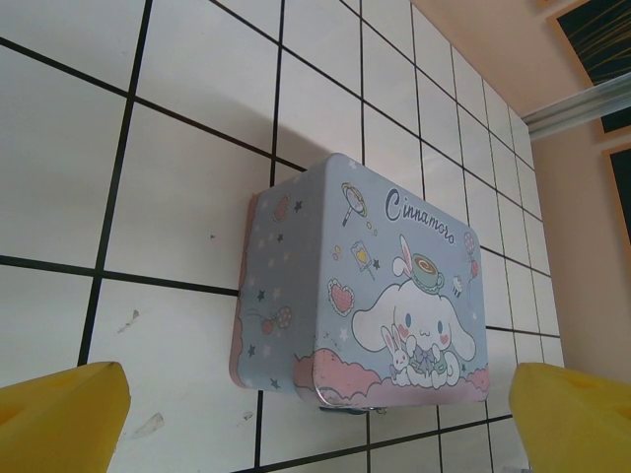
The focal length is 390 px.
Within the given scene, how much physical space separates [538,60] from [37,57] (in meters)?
0.704

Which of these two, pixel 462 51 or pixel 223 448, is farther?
pixel 462 51

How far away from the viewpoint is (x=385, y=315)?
21.2 centimetres

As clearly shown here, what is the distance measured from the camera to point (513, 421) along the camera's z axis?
45.7cm

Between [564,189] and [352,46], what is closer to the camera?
[352,46]

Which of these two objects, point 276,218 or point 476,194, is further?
point 476,194

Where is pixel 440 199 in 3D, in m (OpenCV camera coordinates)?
(0.143, -0.044, 0.440)

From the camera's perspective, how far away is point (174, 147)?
0.745 feet

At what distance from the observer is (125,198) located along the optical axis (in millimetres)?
202

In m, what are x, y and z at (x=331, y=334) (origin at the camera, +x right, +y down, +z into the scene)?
(0.008, 0.045, 0.181)

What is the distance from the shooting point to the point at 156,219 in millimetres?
212

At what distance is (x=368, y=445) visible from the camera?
0.940ft

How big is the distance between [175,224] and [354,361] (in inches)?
4.81

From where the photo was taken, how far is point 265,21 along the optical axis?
0.989ft

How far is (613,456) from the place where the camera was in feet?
0.208

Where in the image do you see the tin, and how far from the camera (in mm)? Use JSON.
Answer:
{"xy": [364, 285], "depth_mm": 204}

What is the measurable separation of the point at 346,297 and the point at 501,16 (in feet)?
1.838

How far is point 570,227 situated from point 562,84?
25.6cm
